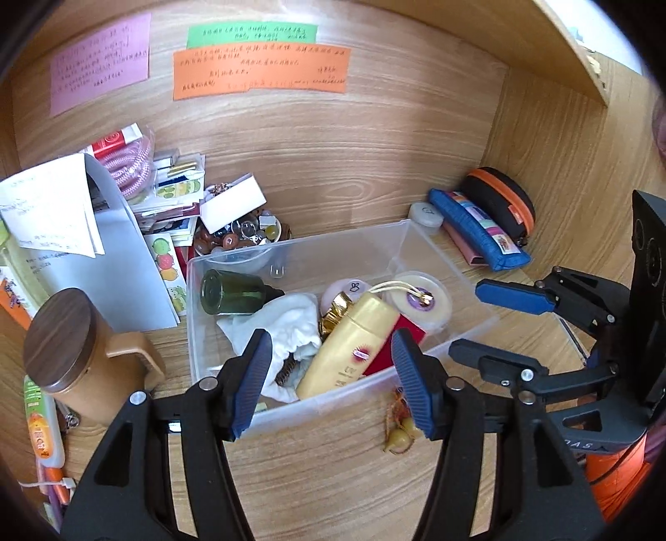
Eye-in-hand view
The spot at (438, 158) and the spot at (436, 106): which of them is farther from the lens?
spot at (438, 158)
which one is more distant the spot at (160, 110) or the spot at (450, 129)
spot at (450, 129)
Measure the spot at (450, 129) to the spot at (149, 277), straight line. Report lengths in centimetres. Leave out the unit.
47.5
From where this photo was taken, how far away is the spot at (149, 277) (centimetres)? Leave out the unit.
19.9
Depth reading at the spot at (241, 306) (centimetres)? Leave out the unit.
21.6
Please estimate how far the spot at (436, 106) lies from the spot at (239, 227). Report lengths in centimetres. Leave out the unit.
34.2
